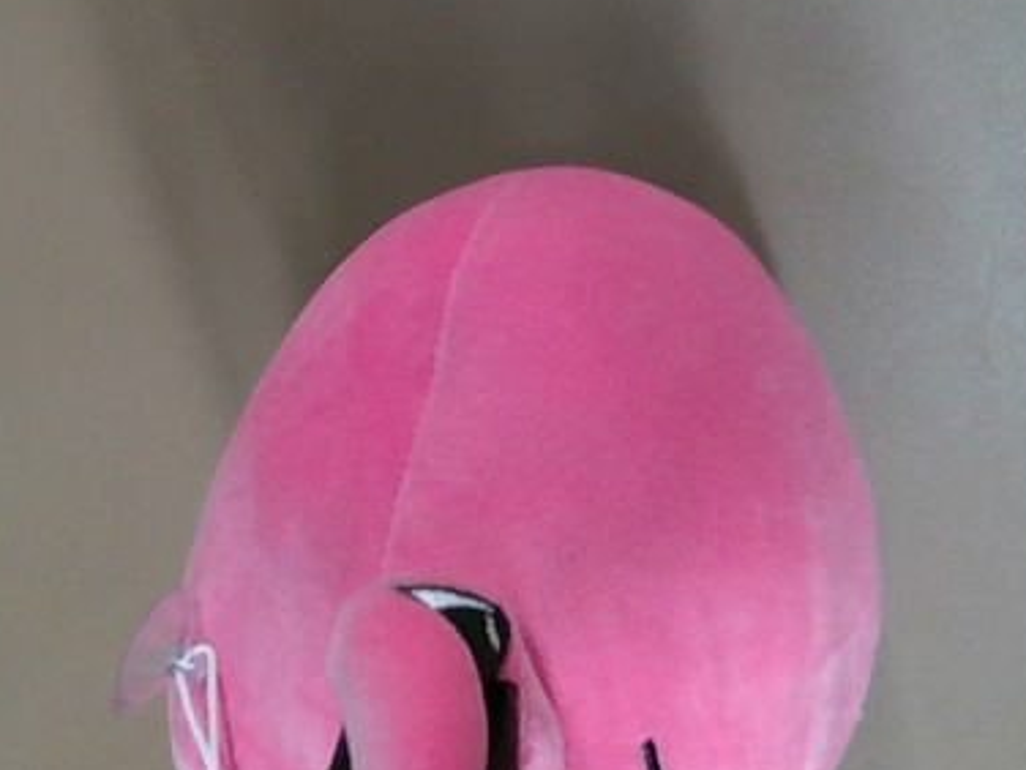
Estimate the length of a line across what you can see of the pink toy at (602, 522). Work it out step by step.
Real size ≈ 14.1 cm
Opposite edges: (171, 725), (839, 412)
Size in pixels = √((839 − 171)² + (725 − 412)²) = 738 px
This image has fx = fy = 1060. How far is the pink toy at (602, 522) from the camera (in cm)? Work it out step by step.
Distance from the camera = focal length × real size ÷ size in pixels = 1060 × 14.1 ÷ 738 = 20.3 cm
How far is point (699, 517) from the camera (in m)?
0.19
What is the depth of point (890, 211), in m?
0.31
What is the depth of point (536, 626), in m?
0.17
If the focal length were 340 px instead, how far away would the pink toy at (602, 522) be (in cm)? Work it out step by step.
Distance from the camera = focal length × real size ÷ size in pixels = 340 × 14.1 ÷ 738 = 6.5 cm
